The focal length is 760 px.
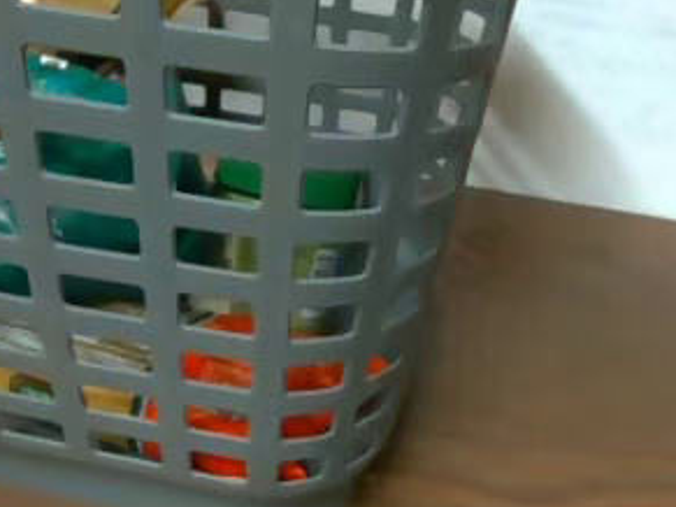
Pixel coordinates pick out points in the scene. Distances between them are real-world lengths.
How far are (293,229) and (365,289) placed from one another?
0.105ft

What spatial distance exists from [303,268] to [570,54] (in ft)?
1.387

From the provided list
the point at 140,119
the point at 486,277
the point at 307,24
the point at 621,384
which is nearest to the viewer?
the point at 307,24

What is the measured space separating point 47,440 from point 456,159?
181 mm

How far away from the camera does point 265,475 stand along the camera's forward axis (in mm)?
269

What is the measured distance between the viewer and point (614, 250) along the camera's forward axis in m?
0.556

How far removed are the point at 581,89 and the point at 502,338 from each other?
0.784ft

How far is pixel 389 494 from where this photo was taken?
1.095 ft

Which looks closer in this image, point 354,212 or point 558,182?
point 354,212

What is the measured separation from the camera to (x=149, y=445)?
0.275 m

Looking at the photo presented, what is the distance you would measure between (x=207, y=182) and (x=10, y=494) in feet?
0.593

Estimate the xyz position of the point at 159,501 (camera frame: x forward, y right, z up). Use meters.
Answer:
(0.300, -0.070, -0.098)

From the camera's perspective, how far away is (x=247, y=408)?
24.8 cm

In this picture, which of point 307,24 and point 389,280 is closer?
point 307,24

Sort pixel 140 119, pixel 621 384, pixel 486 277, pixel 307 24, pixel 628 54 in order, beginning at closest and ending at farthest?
pixel 307 24
pixel 140 119
pixel 621 384
pixel 486 277
pixel 628 54

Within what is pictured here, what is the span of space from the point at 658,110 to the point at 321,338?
0.444m

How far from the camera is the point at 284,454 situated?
262mm

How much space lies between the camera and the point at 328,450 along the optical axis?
10.60 inches

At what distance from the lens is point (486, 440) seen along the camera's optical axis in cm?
36.8

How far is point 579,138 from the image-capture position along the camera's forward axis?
59.6 cm

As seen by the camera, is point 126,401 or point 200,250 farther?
point 126,401

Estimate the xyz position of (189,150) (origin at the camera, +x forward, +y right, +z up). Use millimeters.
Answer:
(196, -38, 27)

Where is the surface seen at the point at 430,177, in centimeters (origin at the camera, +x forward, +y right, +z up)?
(22.1, 2.8, 2.2)
